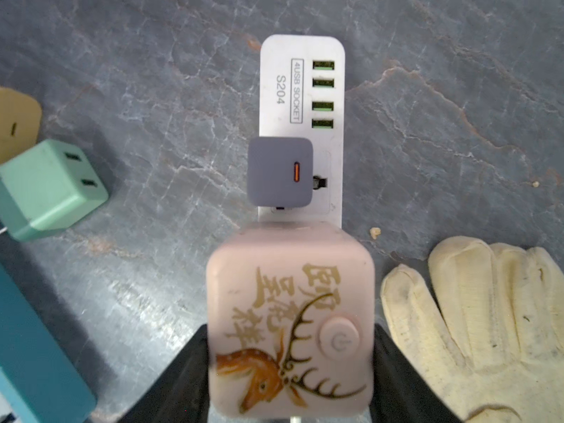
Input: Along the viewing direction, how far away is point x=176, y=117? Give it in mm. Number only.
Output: 158
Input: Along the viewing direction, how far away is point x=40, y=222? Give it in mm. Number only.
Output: 133
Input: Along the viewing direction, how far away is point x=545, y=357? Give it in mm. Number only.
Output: 161
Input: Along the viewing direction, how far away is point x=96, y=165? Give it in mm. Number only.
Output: 159
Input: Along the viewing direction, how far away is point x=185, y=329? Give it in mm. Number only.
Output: 165
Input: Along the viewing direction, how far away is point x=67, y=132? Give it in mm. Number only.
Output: 157
